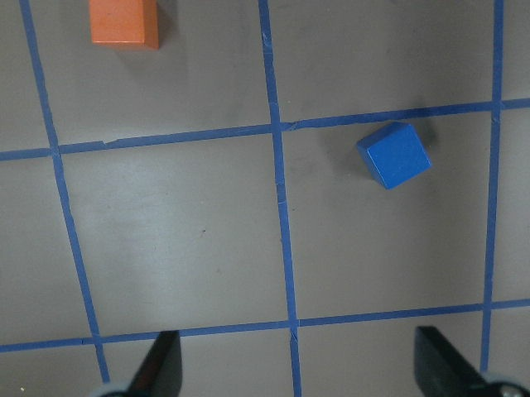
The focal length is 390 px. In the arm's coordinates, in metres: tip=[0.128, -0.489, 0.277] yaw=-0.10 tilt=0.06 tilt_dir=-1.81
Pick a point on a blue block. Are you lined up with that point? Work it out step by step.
Blue block: pixel (394, 156)
Going straight down, the gripper lands at: (279, 206)
Offset right in the image ≈ 0.111 m
Offset up in the image ≈ 0.057 m
Image right, in the arm's axes = (cos(yaw), sin(yaw)) = (cos(-0.10), sin(-0.10)) = (0.995, -0.100)
Image up, in the arm's axes = (-sin(yaw), cos(yaw)) = (0.100, 0.995)
Move = offset right × image right + offset up × image up = 0.111 × (0.995, -0.100) + 0.057 × (0.100, 0.995) = (0.116, 0.046) m
Goal = tip + move = (0.128, -0.489) + (0.116, 0.046) = (0.244, -0.443) m
Distance to move = √(0.116² + 0.046²) = 0.125 m
Lined up (within 0.02 m)? 0.125 ≥ 0.02, so no
